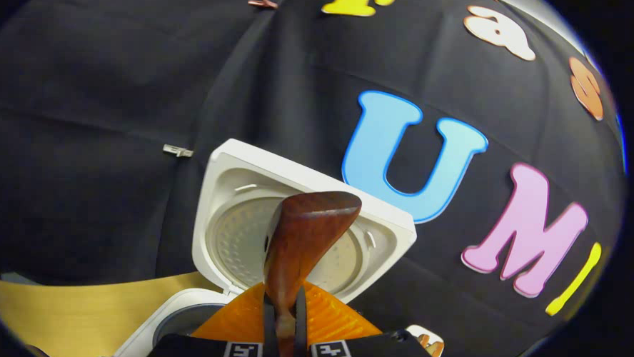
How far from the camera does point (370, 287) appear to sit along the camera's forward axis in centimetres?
55.7

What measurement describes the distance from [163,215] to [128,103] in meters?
0.523

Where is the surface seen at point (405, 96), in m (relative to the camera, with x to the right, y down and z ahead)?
(0.231, -0.229, 0.515)

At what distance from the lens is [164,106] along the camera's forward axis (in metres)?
0.637

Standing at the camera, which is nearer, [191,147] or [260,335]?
[260,335]

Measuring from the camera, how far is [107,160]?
0.620 meters

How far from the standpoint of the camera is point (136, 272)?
70.0 cm

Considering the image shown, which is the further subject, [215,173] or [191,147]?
[191,147]

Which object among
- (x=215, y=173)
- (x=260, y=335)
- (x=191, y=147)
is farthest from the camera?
(x=191, y=147)

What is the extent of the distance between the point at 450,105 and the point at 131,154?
1.063 m

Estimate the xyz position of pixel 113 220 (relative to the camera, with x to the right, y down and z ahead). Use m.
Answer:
(-0.846, 0.211, 0.664)

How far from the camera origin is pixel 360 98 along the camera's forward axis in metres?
0.540

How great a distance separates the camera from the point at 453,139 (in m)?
0.484

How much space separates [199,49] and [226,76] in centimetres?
19.5

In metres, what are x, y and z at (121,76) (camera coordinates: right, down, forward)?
(-0.713, -0.447, 0.540)

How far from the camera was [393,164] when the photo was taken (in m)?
0.537

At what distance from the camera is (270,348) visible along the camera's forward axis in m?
0.061

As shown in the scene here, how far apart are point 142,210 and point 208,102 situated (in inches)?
20.93

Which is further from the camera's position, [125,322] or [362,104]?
[362,104]

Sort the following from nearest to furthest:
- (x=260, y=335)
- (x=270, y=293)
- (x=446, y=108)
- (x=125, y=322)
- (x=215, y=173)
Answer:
1. (x=260, y=335)
2. (x=270, y=293)
3. (x=215, y=173)
4. (x=125, y=322)
5. (x=446, y=108)

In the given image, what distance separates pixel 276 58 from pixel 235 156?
0.507 metres

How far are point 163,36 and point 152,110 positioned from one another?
33.7cm

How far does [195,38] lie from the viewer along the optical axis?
578mm
